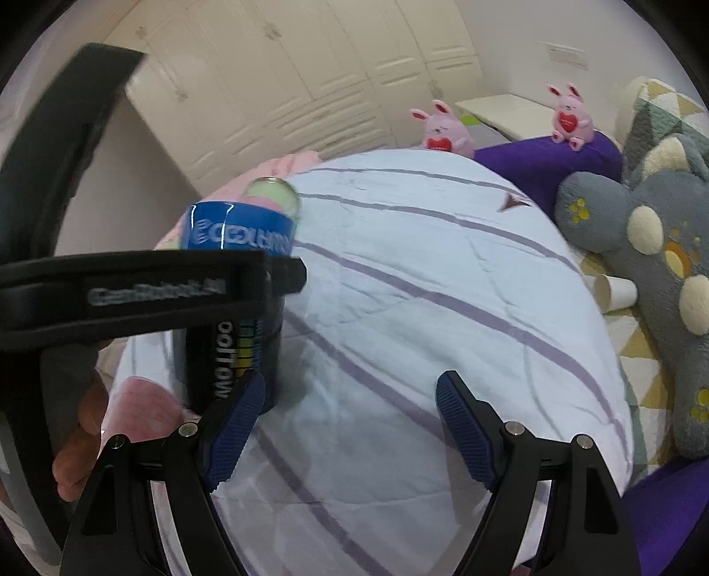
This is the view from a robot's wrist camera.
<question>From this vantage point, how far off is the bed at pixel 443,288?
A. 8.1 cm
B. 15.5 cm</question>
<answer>B</answer>
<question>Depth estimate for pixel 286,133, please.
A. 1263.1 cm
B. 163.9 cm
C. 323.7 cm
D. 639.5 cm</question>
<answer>B</answer>
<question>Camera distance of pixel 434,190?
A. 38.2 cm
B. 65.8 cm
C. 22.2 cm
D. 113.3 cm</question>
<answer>C</answer>
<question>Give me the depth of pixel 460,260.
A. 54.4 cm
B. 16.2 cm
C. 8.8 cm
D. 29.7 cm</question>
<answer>B</answer>
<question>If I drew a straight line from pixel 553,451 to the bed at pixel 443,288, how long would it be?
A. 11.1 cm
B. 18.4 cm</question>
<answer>A</answer>
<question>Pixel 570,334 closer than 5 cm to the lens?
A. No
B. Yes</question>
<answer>A</answer>
